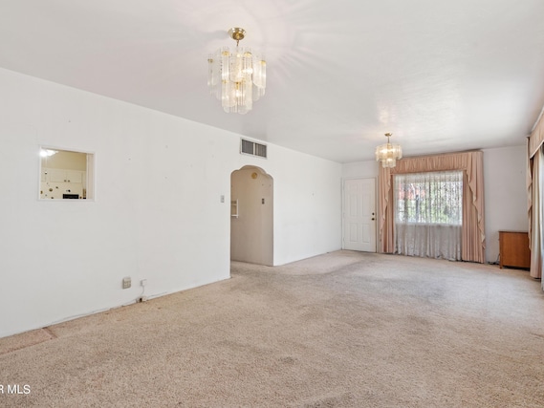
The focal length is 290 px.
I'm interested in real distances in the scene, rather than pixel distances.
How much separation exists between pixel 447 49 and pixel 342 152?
436 centimetres

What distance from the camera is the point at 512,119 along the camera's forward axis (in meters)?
4.27

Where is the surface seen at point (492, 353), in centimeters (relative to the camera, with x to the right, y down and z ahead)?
(183, 124, 243)

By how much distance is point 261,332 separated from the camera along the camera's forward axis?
110 inches

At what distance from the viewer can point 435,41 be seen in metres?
2.28

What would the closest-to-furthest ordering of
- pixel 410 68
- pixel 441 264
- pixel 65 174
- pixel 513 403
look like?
1. pixel 513 403
2. pixel 410 68
3. pixel 65 174
4. pixel 441 264

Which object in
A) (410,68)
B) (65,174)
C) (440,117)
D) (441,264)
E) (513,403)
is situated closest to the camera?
(513,403)

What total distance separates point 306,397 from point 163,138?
3.48 meters

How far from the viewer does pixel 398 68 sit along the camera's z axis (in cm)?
272

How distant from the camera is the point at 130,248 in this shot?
3604mm

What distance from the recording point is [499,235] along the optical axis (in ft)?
19.2

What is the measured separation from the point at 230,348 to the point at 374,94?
303cm

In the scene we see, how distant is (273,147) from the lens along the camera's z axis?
19.5ft

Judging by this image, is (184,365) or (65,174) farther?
(65,174)

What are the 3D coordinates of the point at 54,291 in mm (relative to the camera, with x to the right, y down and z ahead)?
(-2231, 904, 2973)

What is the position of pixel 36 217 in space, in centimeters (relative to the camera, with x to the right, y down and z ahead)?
(-234, 13, 288)

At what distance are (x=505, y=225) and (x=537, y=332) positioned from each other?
13.5ft

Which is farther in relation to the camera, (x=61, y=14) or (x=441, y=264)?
(x=441, y=264)

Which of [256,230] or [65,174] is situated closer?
[65,174]

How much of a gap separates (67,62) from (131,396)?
109 inches

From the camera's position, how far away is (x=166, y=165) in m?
4.02

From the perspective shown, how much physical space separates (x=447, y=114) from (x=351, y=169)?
4.19m

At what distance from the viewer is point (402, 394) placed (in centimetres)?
189
